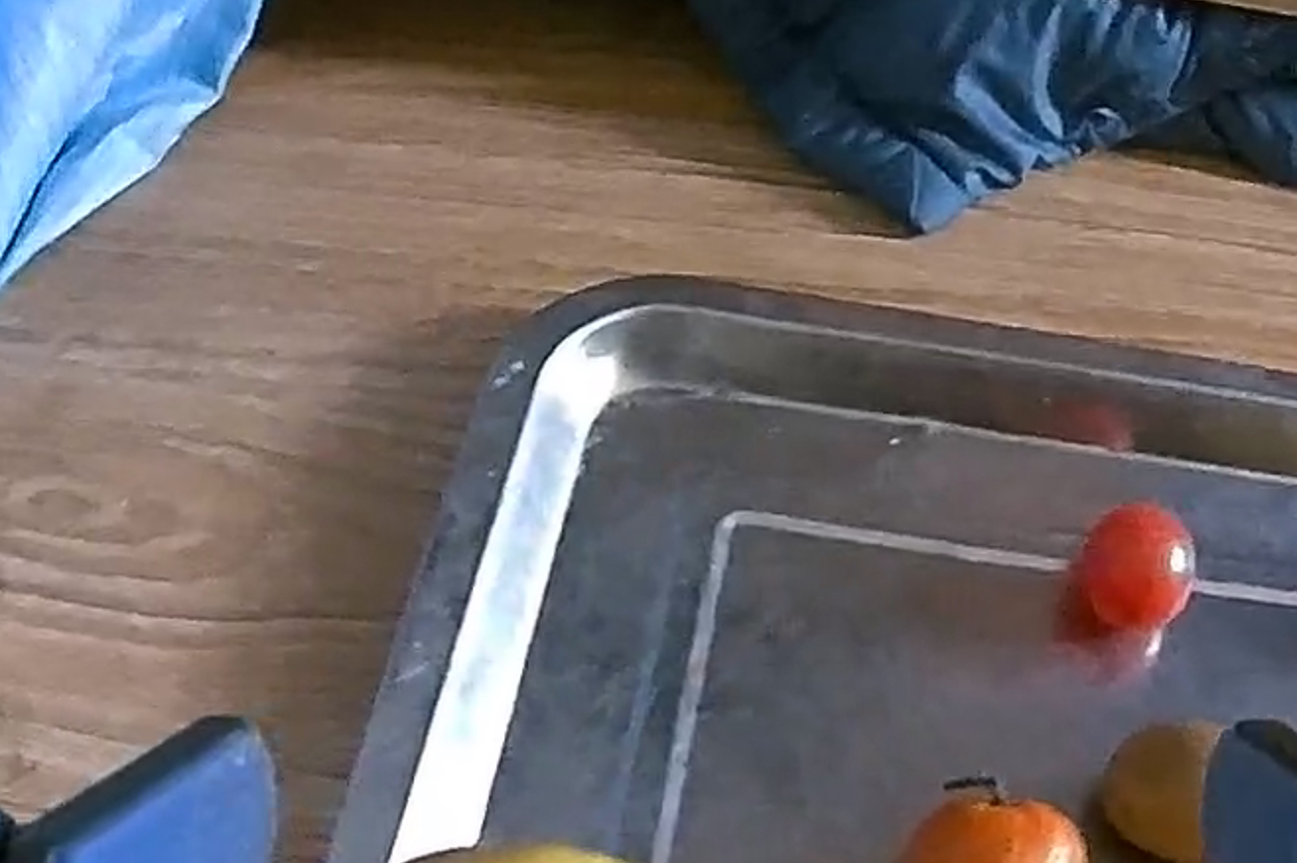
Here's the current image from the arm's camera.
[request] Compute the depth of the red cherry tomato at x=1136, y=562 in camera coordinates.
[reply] 11.2 in.
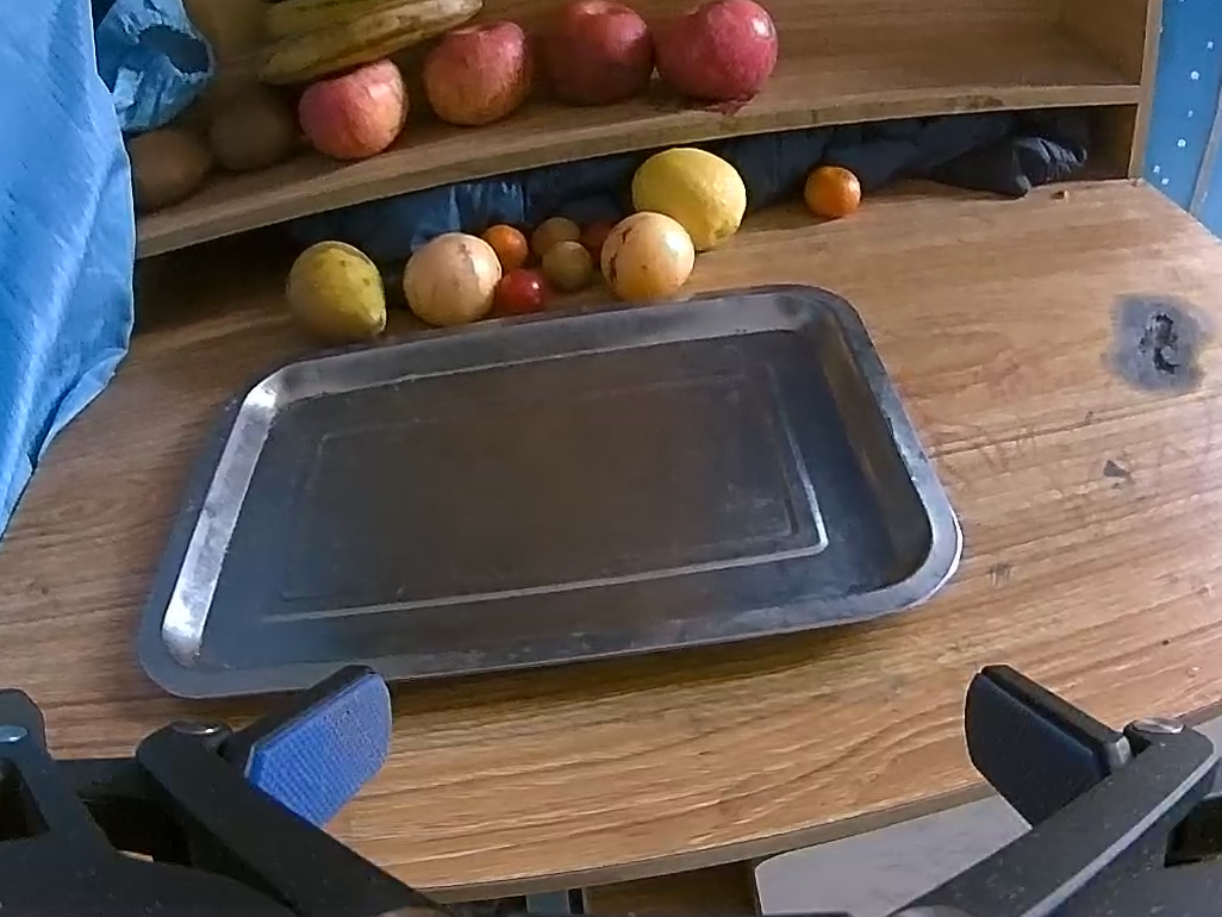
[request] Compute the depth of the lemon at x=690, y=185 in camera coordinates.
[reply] 18.0 in.
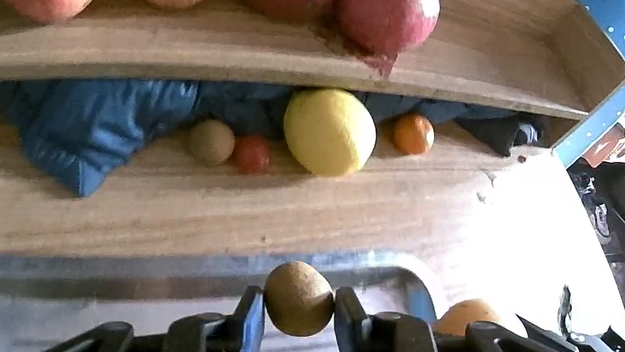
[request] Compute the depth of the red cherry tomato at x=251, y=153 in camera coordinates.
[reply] 10.6 in.
